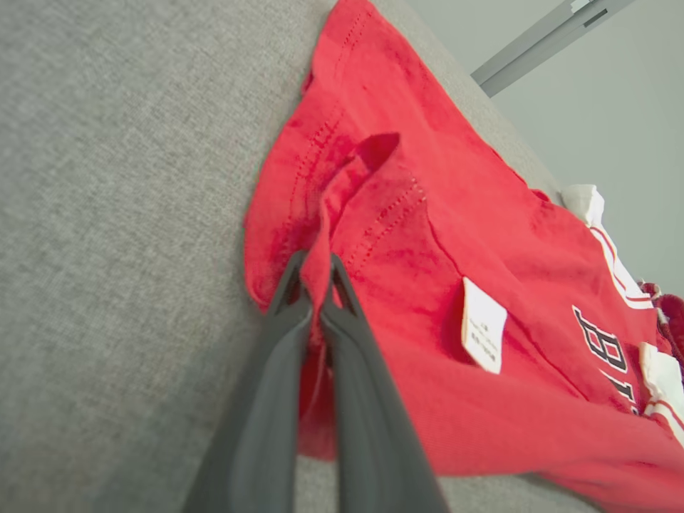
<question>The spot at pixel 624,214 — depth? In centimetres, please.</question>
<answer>About 83.0 centimetres.</answer>
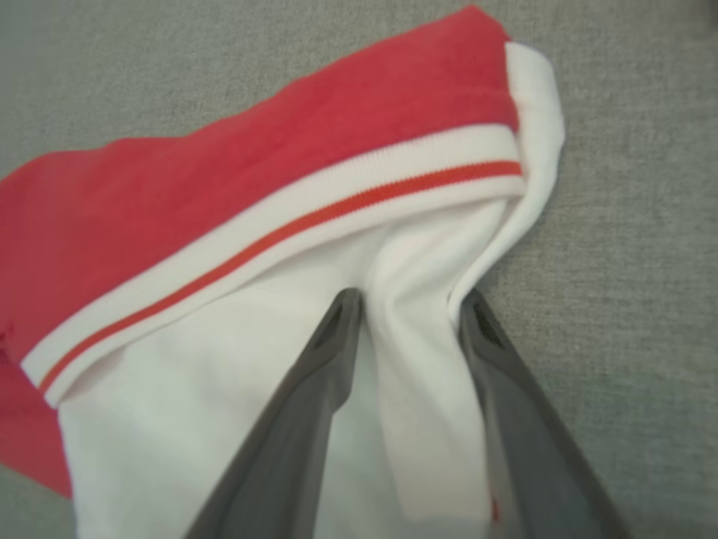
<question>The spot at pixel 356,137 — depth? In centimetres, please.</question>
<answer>About 9.0 centimetres.</answer>
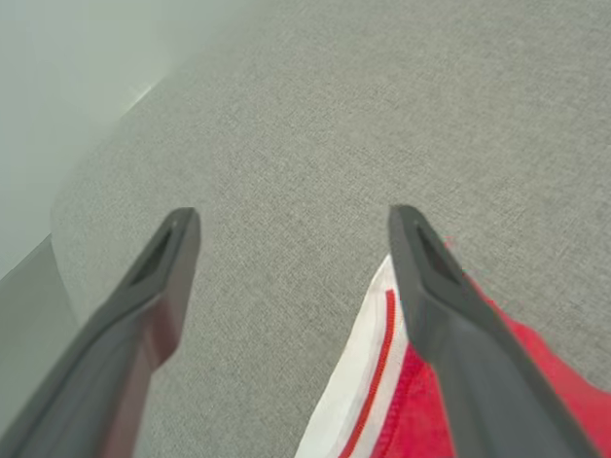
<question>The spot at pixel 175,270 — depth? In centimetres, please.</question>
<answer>About 8.7 centimetres.</answer>
